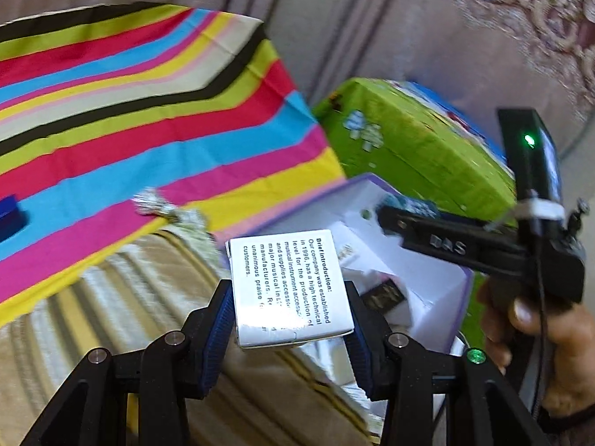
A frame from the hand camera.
The picture puts the small white box at x=288, y=283 at a depth of 8.9 centimeters.
A grasp on the small white box at x=288, y=283 requires a jaw opening of about 3.7 centimeters.
